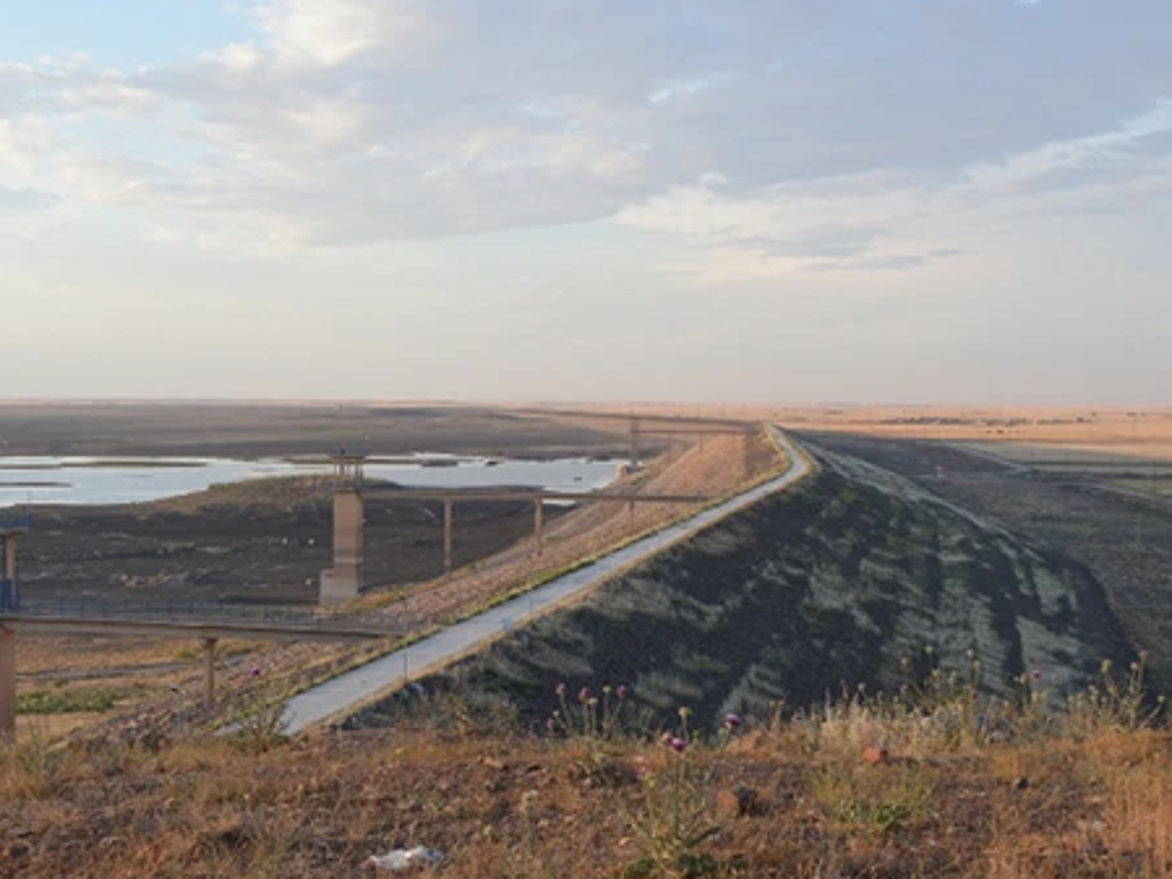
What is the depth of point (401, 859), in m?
6.867
